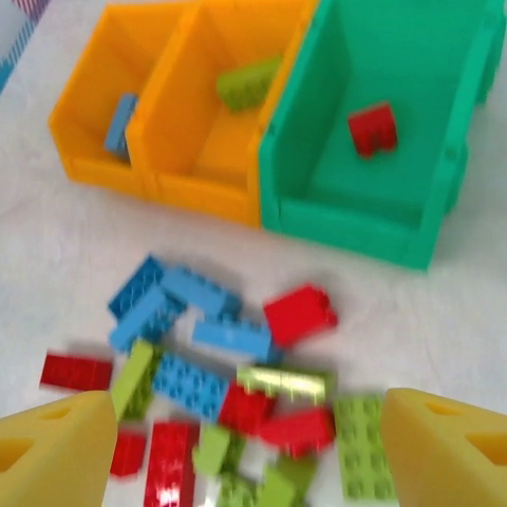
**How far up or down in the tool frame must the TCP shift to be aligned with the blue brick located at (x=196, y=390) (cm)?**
down 15.7

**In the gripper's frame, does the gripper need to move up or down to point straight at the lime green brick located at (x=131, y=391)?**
down

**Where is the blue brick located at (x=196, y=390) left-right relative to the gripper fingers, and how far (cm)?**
left 3.5

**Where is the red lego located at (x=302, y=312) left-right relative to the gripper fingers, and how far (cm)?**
right 4.0

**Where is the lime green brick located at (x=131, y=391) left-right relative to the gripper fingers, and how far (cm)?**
left 8.7

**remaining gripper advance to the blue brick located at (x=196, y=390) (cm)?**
16.7

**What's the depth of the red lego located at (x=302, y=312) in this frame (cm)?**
28.4

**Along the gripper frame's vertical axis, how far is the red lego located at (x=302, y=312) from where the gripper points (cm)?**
down 8.8

